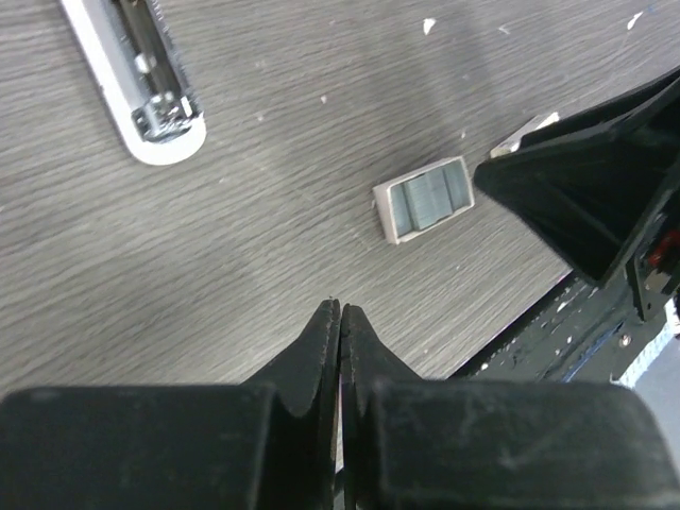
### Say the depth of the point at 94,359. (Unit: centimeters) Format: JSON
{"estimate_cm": 17.0}

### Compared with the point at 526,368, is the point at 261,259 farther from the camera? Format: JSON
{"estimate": false}

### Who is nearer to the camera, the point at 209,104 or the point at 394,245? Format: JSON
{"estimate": "point at 209,104"}

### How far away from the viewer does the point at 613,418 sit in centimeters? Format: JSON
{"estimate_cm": 3.2}

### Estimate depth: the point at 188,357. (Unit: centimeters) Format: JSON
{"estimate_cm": 18.9}

